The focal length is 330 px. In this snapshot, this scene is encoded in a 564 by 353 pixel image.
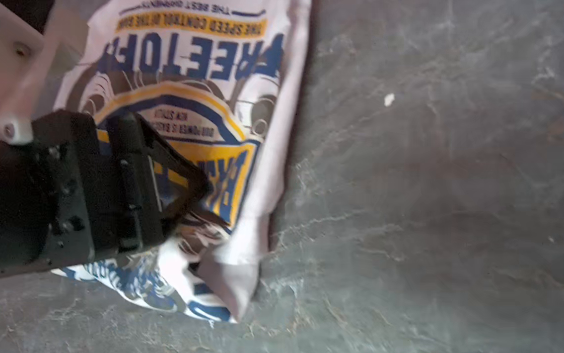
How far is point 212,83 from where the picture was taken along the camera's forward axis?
257 mm

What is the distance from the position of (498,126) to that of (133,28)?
275 millimetres

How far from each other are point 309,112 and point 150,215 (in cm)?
11.9

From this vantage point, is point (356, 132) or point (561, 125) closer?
point (561, 125)

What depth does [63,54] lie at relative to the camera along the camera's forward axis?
20.7 centimetres

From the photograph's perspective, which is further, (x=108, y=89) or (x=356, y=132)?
(x=108, y=89)

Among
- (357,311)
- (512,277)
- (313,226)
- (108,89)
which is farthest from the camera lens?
(108,89)

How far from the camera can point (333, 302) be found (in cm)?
19.1

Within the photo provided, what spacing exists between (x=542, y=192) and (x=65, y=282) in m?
0.373

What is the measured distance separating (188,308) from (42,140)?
0.388ft

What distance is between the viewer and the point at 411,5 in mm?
219

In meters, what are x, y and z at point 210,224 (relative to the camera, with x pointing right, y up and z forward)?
(-0.048, -0.032, 0.229)

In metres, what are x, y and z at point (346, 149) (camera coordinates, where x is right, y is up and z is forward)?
(0.042, 0.015, 0.214)

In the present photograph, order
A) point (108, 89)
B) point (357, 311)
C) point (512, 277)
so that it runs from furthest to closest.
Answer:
point (108, 89)
point (357, 311)
point (512, 277)

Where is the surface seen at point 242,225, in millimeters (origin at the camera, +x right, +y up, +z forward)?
(-26, -31, 223)

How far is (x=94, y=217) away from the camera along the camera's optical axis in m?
0.161

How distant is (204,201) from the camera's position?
0.237 meters

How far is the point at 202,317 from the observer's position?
213 mm

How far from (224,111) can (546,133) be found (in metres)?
0.195

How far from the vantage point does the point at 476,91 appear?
18.5 cm

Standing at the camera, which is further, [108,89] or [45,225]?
[108,89]

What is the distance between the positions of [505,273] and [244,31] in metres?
0.225

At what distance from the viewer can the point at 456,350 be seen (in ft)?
0.509
